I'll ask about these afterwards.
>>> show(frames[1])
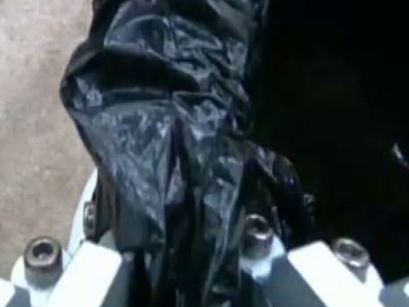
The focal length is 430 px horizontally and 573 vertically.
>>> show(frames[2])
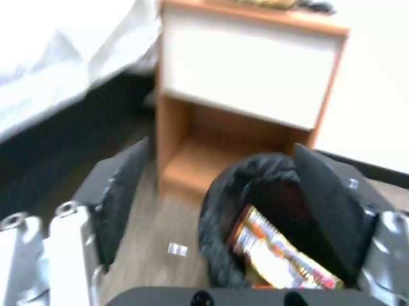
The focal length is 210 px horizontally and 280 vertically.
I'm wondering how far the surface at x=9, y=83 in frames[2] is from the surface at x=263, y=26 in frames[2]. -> 39 centimeters
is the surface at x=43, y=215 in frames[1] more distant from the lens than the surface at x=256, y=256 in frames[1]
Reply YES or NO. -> YES
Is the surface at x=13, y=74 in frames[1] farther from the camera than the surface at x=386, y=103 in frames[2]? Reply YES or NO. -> NO
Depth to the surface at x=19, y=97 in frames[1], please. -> 47 centimeters
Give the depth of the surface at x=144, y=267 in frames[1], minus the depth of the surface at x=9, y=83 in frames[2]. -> -14 centimeters
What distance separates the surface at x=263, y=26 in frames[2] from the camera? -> 39 centimeters
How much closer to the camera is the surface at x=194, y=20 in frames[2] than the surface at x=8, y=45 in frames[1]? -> 8 centimeters
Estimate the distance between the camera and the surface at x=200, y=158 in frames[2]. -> 71 centimeters
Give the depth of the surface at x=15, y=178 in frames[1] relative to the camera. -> 43 centimeters
